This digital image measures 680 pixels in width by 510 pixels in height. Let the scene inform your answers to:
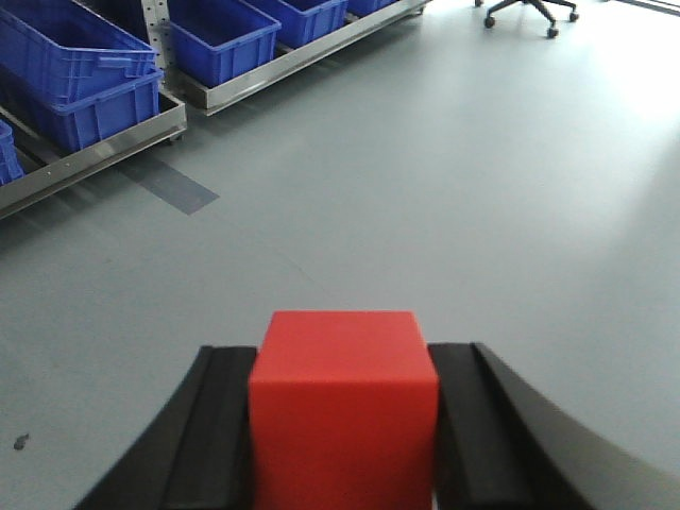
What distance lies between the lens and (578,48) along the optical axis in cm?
287.1

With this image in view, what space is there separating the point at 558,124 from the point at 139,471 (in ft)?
7.827

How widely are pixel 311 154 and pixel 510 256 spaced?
2.701 ft

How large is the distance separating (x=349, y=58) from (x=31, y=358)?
6.624ft

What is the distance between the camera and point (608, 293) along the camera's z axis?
1.491 meters

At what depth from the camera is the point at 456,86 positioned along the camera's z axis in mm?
2470

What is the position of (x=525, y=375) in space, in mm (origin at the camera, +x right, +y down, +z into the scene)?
(445, 335, 1275)

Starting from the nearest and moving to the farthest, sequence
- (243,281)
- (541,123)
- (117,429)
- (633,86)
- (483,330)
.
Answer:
(117,429)
(483,330)
(243,281)
(541,123)
(633,86)

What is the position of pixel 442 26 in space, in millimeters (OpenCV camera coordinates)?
(592, -1226, 3077)

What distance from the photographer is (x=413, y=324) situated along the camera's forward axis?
5.04 inches

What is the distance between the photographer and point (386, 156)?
1.986m

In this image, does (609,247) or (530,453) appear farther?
(609,247)

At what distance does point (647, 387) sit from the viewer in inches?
49.93

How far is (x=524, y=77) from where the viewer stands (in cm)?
256.4

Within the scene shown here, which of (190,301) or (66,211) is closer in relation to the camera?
(190,301)

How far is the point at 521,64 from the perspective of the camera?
2686 millimetres

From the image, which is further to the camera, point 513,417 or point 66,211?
point 66,211

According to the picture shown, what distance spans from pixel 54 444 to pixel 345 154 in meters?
1.312

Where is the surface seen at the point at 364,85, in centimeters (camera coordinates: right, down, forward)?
(11.4, -70.5, 245.3)

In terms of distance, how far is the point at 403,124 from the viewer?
2.174 meters

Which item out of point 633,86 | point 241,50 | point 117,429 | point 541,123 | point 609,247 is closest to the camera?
point 117,429

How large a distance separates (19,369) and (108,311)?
23.2cm

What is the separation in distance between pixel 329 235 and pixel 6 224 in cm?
98.4
